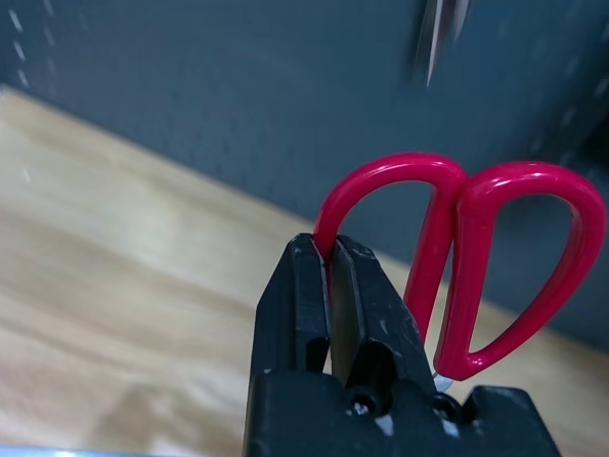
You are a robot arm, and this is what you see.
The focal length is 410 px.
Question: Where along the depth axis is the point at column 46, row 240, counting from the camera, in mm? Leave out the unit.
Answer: 278

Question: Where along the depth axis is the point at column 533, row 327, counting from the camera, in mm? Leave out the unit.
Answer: 133

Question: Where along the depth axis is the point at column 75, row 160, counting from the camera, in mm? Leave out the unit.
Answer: 326

